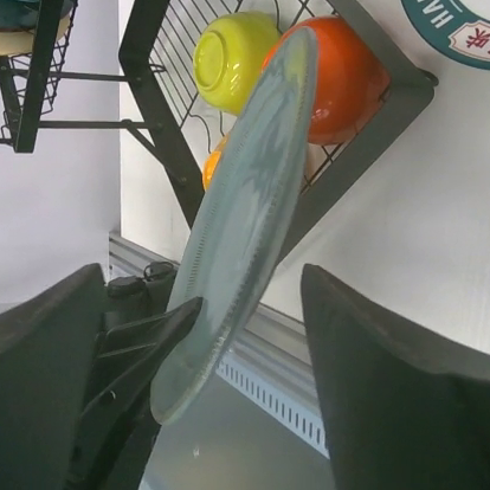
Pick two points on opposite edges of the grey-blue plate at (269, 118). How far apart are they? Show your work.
Real size ≈ 19.2 cm
Edge pixels: (172, 421), (310, 30)
Size in the image = √((310 - 172)² + (421 - 30)²) = 415 px
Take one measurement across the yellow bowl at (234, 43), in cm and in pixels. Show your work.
Real size ≈ 10.0 cm
Edge pixels: (206, 101), (253, 12)
Size in the image = √((253 - 206)² + (101 - 12)²) = 101 px
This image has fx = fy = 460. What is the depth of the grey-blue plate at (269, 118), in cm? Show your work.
Depth = focal length · real size / size in the image = 460 · 19.2 / 415 = 21.3 cm
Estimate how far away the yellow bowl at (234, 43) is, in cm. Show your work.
Depth = focal length · real size / size in the image = 460 · 10.0 / 101 = 45.5 cm
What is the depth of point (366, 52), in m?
0.355
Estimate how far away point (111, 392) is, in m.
0.273
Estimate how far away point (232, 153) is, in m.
0.281
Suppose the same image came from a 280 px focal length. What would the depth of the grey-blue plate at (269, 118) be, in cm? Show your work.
Depth = focal length · real size / size in the image = 280 · 19.2 / 415 = 13.0 cm
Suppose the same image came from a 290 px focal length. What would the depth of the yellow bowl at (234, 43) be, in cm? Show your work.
Depth = focal length · real size / size in the image = 290 · 10.0 / 101 = 28.7 cm
